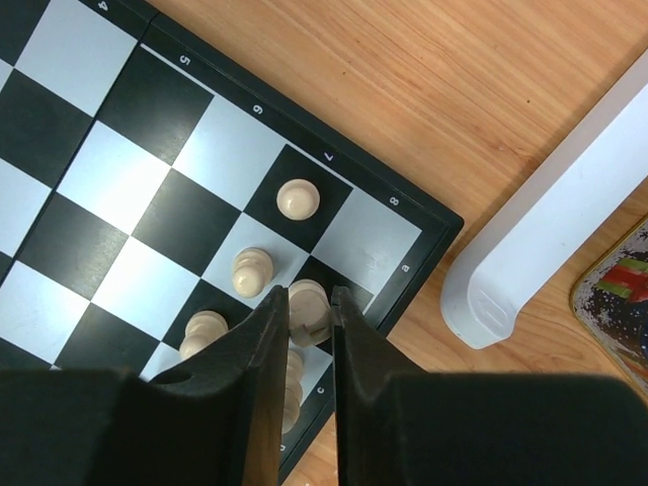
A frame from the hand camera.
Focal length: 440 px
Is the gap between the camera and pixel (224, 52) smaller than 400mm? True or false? true
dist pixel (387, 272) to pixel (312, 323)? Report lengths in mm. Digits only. 46
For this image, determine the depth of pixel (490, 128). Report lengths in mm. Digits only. 186
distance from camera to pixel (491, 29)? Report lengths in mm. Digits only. 179
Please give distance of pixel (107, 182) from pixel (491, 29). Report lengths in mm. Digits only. 167
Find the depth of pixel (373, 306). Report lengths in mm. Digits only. 181
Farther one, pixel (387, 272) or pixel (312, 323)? pixel (387, 272)
